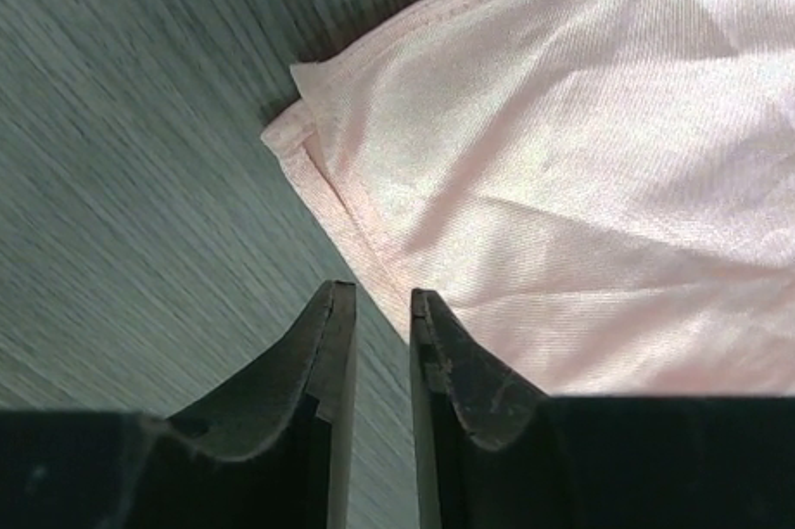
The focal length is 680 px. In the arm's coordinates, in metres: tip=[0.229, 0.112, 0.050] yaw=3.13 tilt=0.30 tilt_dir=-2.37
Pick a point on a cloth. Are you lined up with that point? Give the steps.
Cloth: at (654, 142)
Where the gripper would land: (348, 188)
Error right in the image ≈ 0.088 m
Error up in the image ≈ 0.003 m
Image right, in the arm's axes = (cos(yaw), sin(yaw)) = (cos(3.13), sin(3.13)) = (-1.000, 0.012)
Image up, in the arm's axes = (-sin(yaw), cos(yaw)) = (-0.012, -1.000)
Move = error right × image right + error up × image up = 0.088 × (-1.000, 0.012) + 0.003 × (-0.012, -1.000) = (-0.088, -0.002) m
Goal = tip + move = (0.229, 0.112) + (-0.088, -0.002) = (0.141, 0.110) m
Length of the move = √((-0.088)² + (-0.002)²) = 0.088 m
Lined up (within 0.02 m)? 0.088 ≥ 0.02, so no
